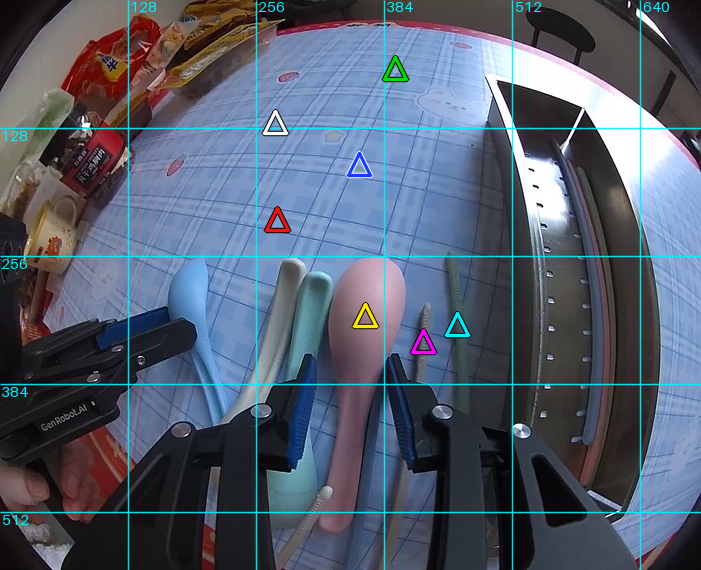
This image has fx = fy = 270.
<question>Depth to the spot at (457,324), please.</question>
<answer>roughly 0.127 metres</answer>
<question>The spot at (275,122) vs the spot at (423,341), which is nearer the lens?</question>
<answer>the spot at (423,341)</answer>
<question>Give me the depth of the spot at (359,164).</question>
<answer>roughly 0.169 metres</answer>
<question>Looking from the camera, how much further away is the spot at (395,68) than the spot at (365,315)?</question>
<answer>roughly 0.091 metres</answer>
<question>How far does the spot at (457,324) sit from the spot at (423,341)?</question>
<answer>roughly 0.020 metres</answer>
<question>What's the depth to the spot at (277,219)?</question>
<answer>roughly 0.167 metres</answer>
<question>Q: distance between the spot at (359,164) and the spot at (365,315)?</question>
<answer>roughly 0.112 metres</answer>
